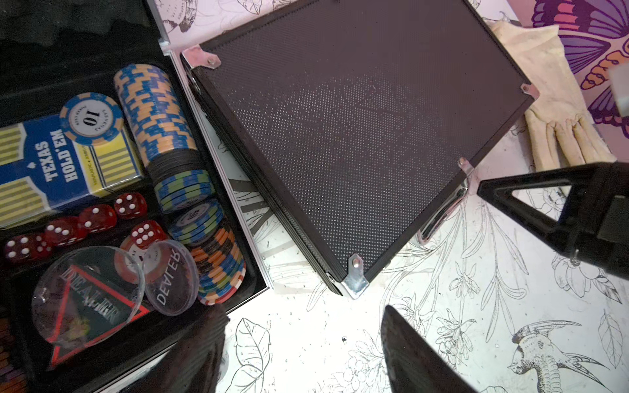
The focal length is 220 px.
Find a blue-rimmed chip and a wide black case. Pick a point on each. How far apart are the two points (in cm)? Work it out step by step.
Blue-rimmed chip: at (90, 115), depth ~ 16.2 cm
Wide black case: at (350, 96), depth ~ 17.9 cm
Gap in the image plane ~ 19.6 cm
Depth gap = 17.9 - 16.2 = 1.7 cm
Total distance = sqrt(gap in the image plane**2 + depth gap**2) = sqrt(19.6**2 + 1.7**2) = 19.7 cm
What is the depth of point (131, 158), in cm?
16.7
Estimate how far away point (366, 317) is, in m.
0.207
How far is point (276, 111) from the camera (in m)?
0.161
